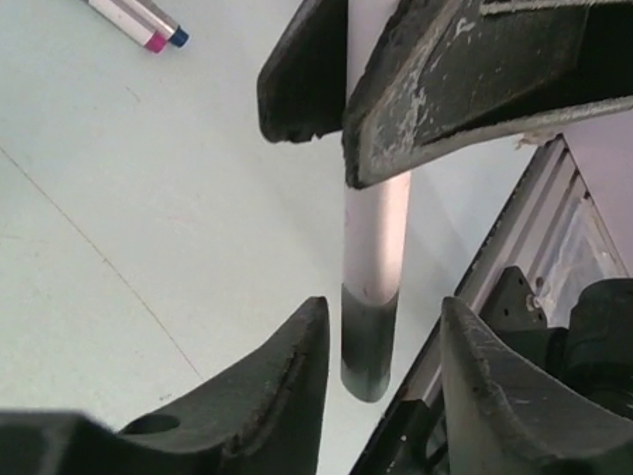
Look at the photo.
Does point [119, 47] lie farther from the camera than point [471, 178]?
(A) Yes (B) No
(B)
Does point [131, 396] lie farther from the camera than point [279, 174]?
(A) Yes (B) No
(B)
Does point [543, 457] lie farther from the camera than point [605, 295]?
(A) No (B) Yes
(A)
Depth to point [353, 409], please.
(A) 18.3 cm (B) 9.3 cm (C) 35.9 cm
(C)
